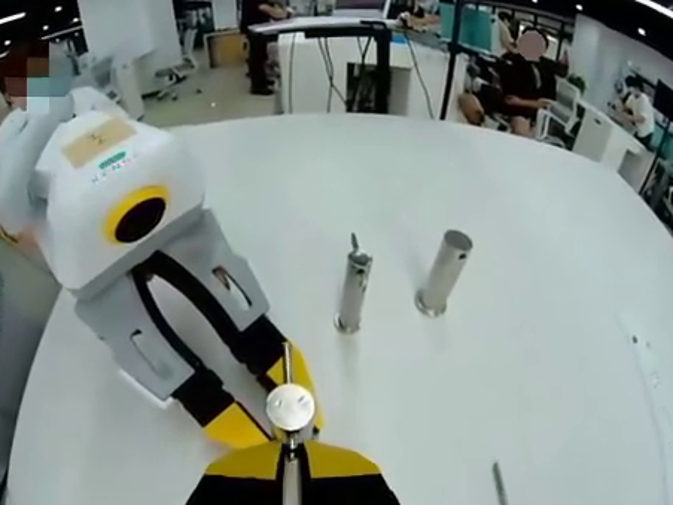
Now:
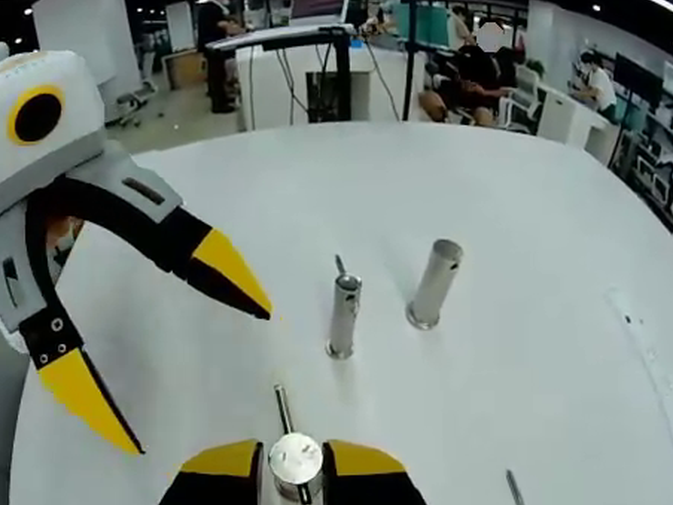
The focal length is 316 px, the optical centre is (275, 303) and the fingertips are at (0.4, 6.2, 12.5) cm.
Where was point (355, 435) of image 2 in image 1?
[352, 409]
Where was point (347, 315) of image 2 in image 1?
[356, 289]
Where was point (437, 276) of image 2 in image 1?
[446, 265]
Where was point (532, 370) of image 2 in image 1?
[530, 370]
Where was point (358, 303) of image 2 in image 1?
[366, 278]
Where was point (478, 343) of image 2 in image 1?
[481, 336]
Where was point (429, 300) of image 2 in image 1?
[437, 288]
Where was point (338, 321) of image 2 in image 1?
[348, 295]
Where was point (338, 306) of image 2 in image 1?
[349, 280]
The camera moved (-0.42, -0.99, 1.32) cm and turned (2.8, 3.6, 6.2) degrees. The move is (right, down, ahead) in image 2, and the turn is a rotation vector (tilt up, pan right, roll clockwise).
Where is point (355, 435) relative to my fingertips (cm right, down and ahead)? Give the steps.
Match in image 1: (352, 409)
Lens distortion: too large to triangulate
Estimated depth ~ 16.3 cm
Right of the camera ~ 4.5 cm
Down from the camera ~ 7.5 cm
From the fingertips = (right, down, depth) - fingertips = (4.5, 7.5, 16.3) - (0.4, 6.2, 12.5) = (4.1, 1.3, 3.8) cm
Would the fingertips close on that exact spot? no
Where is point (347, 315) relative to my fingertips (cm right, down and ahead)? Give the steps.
Match in image 1: (356, 289)
Lens distortion: small
Corrected for the turn = (356, 289) rotated by (-2.8, -3.6, -6.2) degrees = (334, 297)
Disparity in y = 297 - 315 = -18 px
Pixels from centre = 297 - 303 = -6 px
Depth = (focal length * move down - pixels from centre * move ahead) / disparity = (316 * (-0.99) - (-6) * 1.32) / (-18) = (-312.84 - (-7.92)) / (-18) = -304.92 / (-18) = 16.9 cm
Right of the camera = (x - centre x) * depth / focal length = (347 - 275) * 16.9 / 316 = 3.9 cm
Down from the camera = (y - centre y) * depth / focal length = (315 - 303) * 16.9 / 316 = 0.6 cm
From the fingertips = (right, down, depth) - fingertips = (3.9, 0.6, 16.9) - (0.4, 6.2, 12.5) = (3.5, -5.6, 4.4) cm
Would the fingertips close on that exact spot? no
